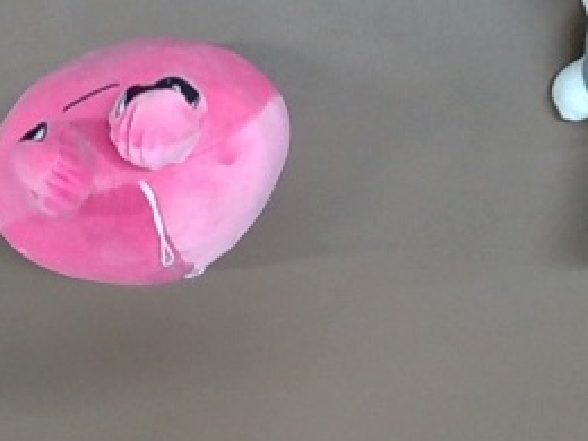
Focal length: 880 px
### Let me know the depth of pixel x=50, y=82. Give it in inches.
20.2

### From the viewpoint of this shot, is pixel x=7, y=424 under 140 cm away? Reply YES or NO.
YES

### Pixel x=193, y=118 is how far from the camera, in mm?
434

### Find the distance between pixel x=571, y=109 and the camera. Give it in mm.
605

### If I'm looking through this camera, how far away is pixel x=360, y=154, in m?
0.624

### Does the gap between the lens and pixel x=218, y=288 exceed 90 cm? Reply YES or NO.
NO

